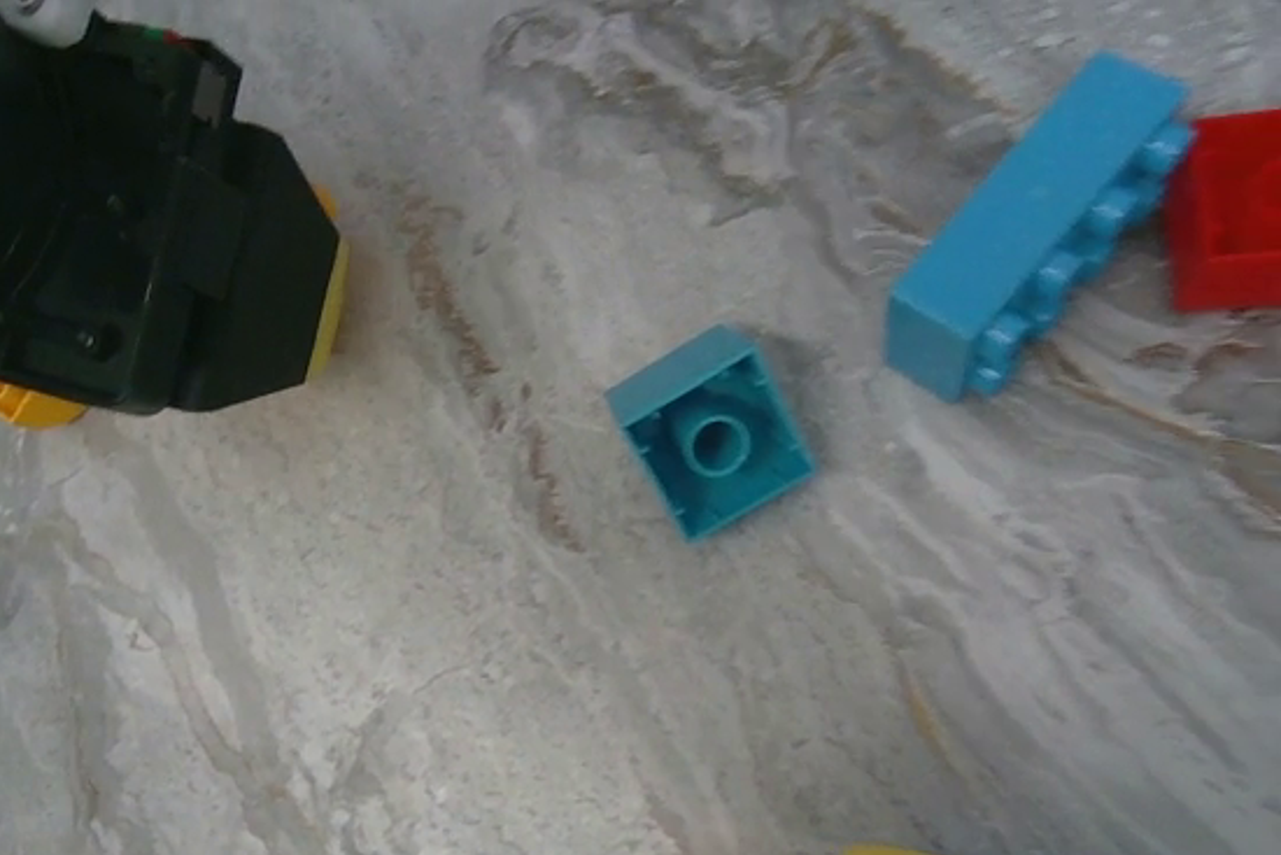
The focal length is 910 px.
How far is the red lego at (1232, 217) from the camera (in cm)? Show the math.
Physical size ≈ 3.7 cm
Opposite edges: (1232, 115), (1232, 311)
Size in pixels = 311 - 115 = 196 px
Distance = focal length · physical size / size in pixels = 910 · 3.7 / 196 = 17.2 cm
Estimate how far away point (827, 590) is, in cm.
19.6
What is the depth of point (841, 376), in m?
0.207
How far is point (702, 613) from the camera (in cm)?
20.3
